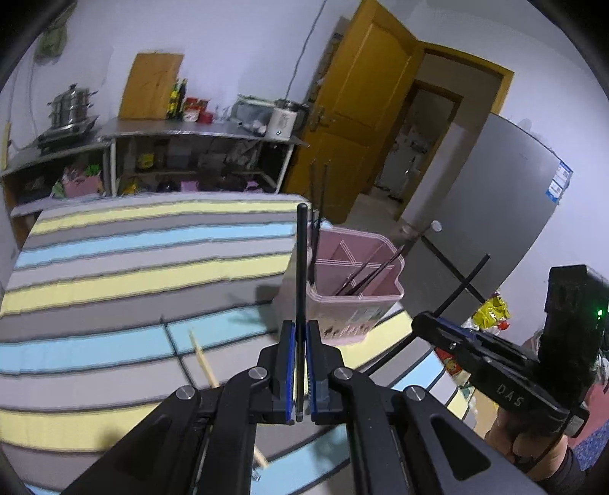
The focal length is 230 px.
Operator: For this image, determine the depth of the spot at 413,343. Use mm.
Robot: 386 mm.
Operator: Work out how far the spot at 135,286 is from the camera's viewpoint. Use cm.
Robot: 28.4 cm.
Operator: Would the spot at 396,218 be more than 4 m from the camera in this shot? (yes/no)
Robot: No.
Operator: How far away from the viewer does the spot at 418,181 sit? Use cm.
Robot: 261.4 cm.
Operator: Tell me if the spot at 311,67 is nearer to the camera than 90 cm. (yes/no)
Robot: No.
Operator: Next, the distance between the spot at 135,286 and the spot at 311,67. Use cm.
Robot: 183.0 cm.
